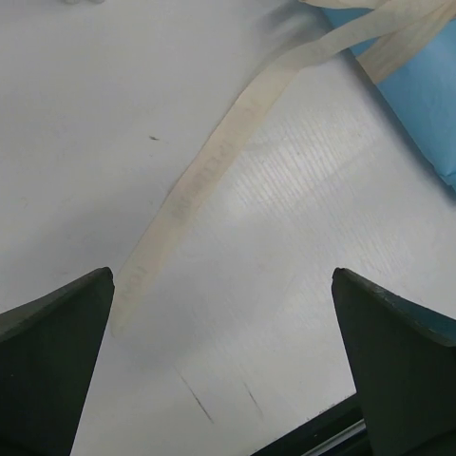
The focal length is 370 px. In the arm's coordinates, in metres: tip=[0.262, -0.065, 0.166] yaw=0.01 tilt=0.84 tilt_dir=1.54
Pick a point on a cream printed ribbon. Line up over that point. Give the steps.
Cream printed ribbon: at (404, 26)
Where the gripper would land: (215, 245)
Offset right in the image ≈ 0.123 m
Offset up in the image ≈ 0.149 m
Image right, in the arm's axes = (cos(yaw), sin(yaw)) = (cos(0.01), sin(0.01)) = (1.000, 0.010)
Image up, in the arm's axes = (-sin(yaw), cos(yaw)) = (-0.010, 1.000)
Move = offset right × image right + offset up × image up = 0.123 × (1.000, 0.010) + 0.149 × (-0.010, 1.000) = (0.122, 0.150) m
Goal = tip + move = (0.262, -0.065) + (0.122, 0.150) = (0.384, 0.085) m
Distance to move = √(0.122² + 0.150²) = 0.193 m
Lined up before the move (within 0.02 m)? 0.193 ≥ 0.02, so no
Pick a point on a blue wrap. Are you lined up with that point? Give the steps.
Blue wrap: at (452, 95)
Where the gripper would land: (215, 245)
Offset right in the image ≈ 0.163 m
Offset up in the image ≈ 0.107 m
Image right, in the arm's axes = (cos(yaw), sin(yaw)) = (cos(0.01), sin(0.01)) = (1.000, 0.010)
Image up, in the arm's axes = (-sin(yaw), cos(yaw)) = (-0.010, 1.000)
Move = offset right × image right + offset up × image up = 0.163 × (1.000, 0.010) + 0.107 × (-0.010, 1.000) = (0.162, 0.109) m
Goal = tip + move = (0.262, -0.065) + (0.162, 0.109) = (0.424, 0.044) m
Distance to move = √(0.162² + 0.109²) = 0.195 m
Lined up (within 0.02 m)? 0.195 ≥ 0.02, so no
